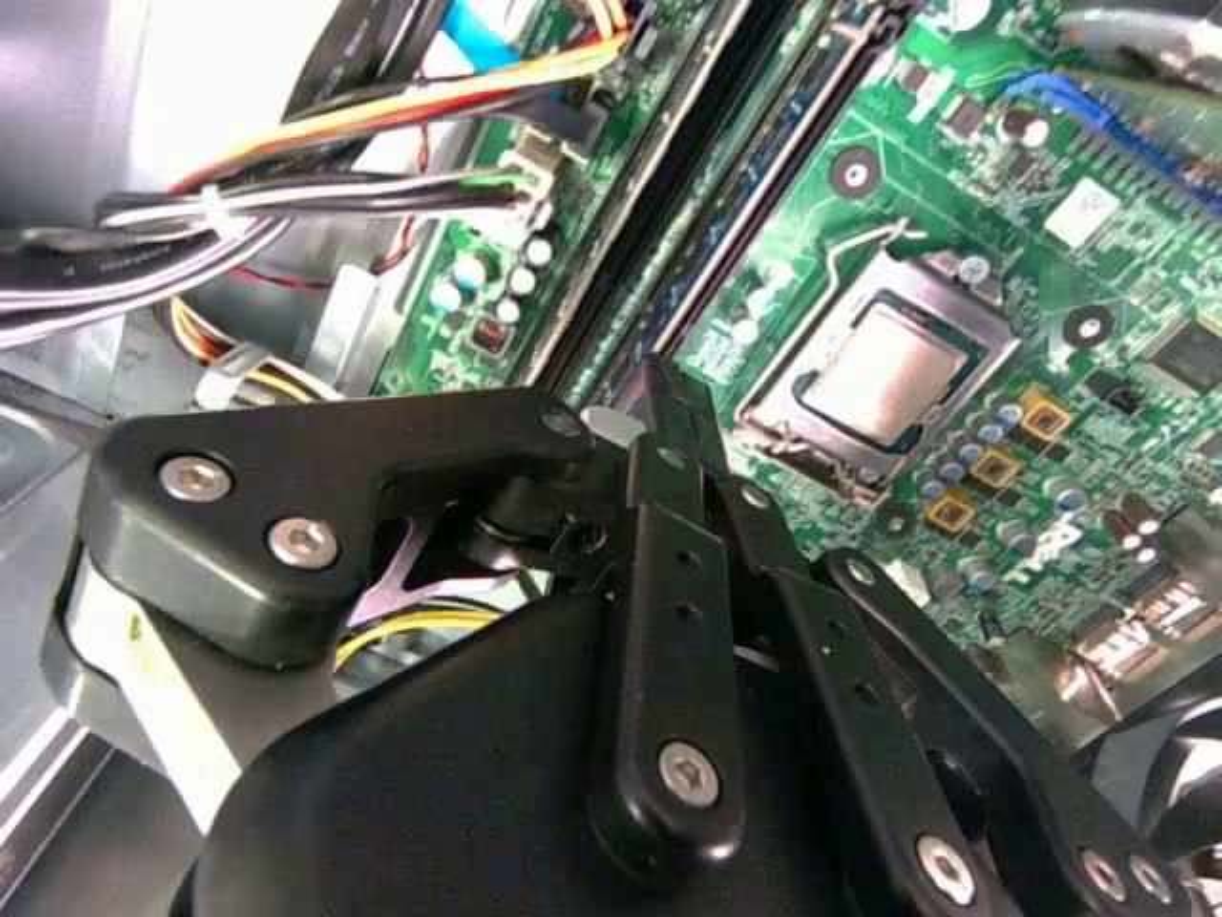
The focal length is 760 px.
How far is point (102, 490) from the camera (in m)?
0.07
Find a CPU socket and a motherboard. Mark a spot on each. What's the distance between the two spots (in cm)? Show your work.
CPU socket: at (863, 390), depth ≈ 20.2 cm
Motherboard: at (930, 268), depth ≈ 18.5 cm
Difference in the image plane ≈ 3.1 cm
Depth difference = 20.2 - 18.5 = 1.7 cm
Straight-line distance = √(difference in the image plane² + depth difference²) = √(3.1² + 1.7²) = 3.5 cm
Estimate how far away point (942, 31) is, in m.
0.16
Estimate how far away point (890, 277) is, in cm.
18.6
